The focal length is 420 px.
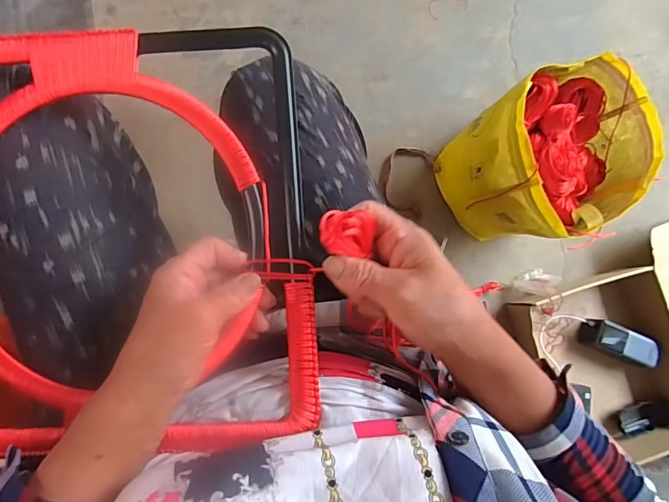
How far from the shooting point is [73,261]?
0.321 m

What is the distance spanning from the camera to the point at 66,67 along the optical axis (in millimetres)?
308

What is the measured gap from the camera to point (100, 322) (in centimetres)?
33.1

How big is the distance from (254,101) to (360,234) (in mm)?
204

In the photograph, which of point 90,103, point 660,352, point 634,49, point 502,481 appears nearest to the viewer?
point 502,481

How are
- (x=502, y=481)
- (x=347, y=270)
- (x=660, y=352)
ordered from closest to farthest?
(x=502, y=481) < (x=347, y=270) < (x=660, y=352)

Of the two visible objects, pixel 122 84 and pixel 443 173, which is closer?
pixel 122 84

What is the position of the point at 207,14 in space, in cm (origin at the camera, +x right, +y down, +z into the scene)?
(-24.8, -45.8, 78.7)

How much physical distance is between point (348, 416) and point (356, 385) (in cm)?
2.5

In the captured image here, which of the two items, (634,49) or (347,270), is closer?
(347,270)

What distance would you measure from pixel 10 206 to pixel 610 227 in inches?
41.44

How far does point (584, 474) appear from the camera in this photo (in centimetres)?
32.0

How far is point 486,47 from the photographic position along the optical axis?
0.894 metres

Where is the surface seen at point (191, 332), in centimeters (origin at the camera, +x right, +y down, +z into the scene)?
(-9.7, 5.5, 27.2)

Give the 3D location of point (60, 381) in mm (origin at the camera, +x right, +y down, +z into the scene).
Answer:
(-222, 106, 319)

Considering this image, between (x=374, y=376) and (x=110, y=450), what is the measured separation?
0.195 m

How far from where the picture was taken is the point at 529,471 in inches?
10.53

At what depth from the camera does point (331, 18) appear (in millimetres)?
805

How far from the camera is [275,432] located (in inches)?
12.29

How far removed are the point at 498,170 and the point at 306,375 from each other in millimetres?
498

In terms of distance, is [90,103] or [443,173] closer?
[90,103]

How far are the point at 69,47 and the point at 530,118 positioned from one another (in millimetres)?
627

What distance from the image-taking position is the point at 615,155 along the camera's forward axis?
2.369 feet
